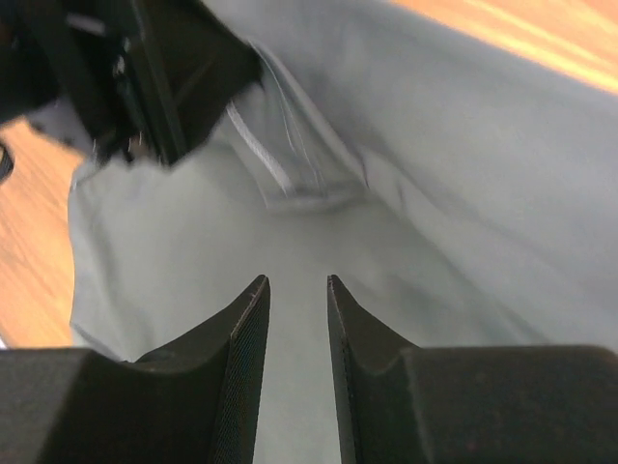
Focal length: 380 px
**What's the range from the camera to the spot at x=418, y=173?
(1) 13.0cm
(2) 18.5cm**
(2) 18.5cm

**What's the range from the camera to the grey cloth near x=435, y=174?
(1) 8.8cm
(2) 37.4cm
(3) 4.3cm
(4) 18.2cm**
(4) 18.2cm

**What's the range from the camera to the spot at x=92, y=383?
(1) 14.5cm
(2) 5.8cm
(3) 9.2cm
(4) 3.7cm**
(4) 3.7cm

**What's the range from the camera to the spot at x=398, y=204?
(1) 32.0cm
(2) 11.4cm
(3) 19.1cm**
(3) 19.1cm

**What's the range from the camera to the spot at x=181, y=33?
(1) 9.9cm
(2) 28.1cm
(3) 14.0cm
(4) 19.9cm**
(3) 14.0cm

